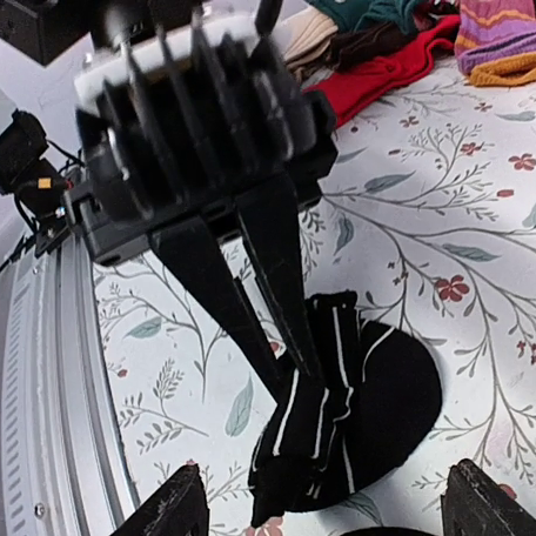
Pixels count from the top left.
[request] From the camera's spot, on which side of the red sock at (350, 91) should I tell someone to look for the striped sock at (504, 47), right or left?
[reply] right
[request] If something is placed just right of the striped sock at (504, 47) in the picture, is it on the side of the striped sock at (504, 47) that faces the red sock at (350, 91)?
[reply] no
